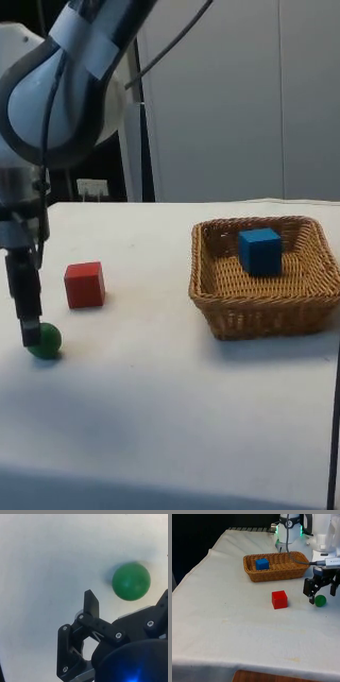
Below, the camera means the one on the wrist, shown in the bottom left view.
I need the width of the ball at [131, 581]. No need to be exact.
My estimate is 4 centimeters.
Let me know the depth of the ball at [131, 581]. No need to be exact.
The depth is 25 centimeters.
